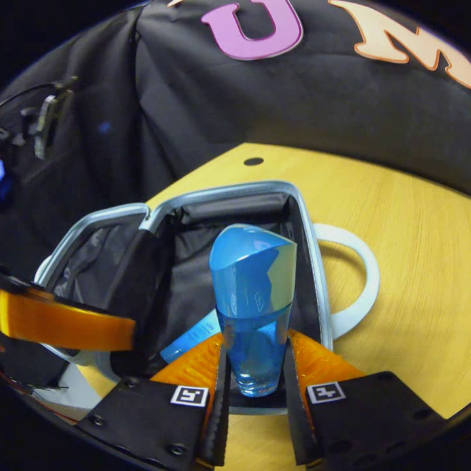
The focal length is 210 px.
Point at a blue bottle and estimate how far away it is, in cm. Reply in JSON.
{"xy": [253, 307], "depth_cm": 8.2}
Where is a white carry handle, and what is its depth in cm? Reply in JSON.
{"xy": [373, 277], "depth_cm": 19.3}
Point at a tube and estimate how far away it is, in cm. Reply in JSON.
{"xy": [193, 336], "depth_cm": 18.7}
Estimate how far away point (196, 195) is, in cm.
33.2
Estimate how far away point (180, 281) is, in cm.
27.8
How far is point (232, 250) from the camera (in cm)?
7.9
